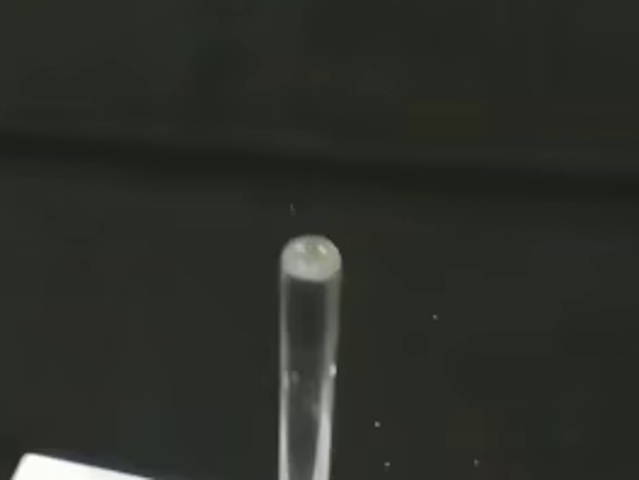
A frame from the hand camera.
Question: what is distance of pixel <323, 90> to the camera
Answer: 597 mm

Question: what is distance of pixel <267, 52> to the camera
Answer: 614 mm

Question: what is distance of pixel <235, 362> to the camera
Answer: 499 mm

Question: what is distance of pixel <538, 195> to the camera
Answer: 555 mm

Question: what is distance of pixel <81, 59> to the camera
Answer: 610 mm

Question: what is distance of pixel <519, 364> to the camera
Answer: 499 mm

